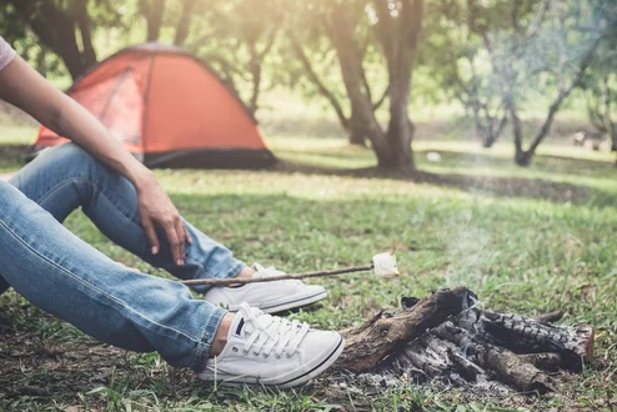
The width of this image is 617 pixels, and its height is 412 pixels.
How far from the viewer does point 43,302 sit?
1.92 m

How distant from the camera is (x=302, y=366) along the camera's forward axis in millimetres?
2027

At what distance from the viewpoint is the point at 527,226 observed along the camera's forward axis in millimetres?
5409

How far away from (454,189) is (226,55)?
14506 mm

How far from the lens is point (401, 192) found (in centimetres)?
789

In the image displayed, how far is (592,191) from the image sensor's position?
30.8 feet

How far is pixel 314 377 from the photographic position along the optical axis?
2.06 metres

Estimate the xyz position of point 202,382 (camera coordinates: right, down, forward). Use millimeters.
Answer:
(-326, 547, 2118)

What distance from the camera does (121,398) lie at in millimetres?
1976

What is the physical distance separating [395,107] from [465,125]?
37.6 feet

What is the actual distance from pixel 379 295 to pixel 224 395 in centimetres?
141

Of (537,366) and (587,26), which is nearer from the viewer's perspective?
(537,366)

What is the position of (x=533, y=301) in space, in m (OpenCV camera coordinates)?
(1.06, 0.45, 3.21)

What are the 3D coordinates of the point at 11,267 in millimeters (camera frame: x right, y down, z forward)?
(-815, 170, 1896)

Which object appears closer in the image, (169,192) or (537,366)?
(537,366)

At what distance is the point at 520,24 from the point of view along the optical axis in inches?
666

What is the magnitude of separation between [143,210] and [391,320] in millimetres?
970

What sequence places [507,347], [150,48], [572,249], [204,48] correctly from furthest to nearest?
[204,48], [150,48], [572,249], [507,347]

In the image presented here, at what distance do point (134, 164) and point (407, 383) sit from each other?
1.22 meters

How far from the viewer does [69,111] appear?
7.97ft

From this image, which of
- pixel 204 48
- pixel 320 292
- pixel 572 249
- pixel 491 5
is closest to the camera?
pixel 320 292

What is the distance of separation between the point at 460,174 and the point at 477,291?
7.85 meters

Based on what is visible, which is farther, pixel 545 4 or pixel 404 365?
pixel 545 4
